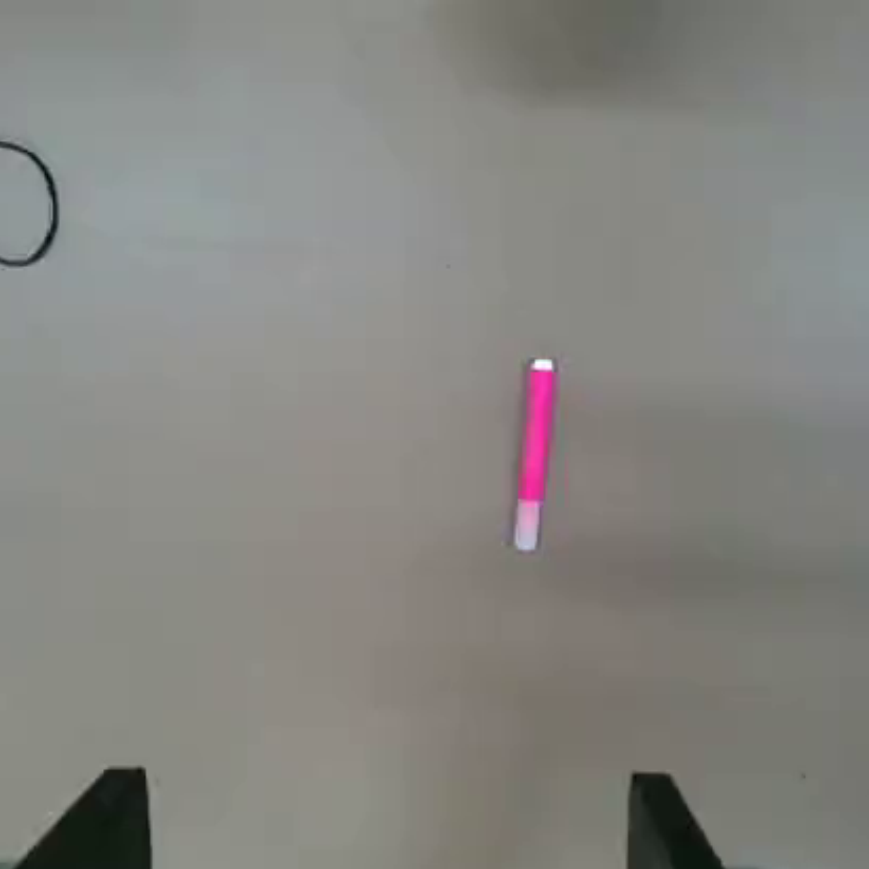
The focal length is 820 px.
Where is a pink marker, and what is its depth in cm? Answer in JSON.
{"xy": [544, 368], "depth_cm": 55.1}
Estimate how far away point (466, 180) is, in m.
0.531
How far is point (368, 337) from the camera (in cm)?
55.8
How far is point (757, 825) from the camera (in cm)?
64.6
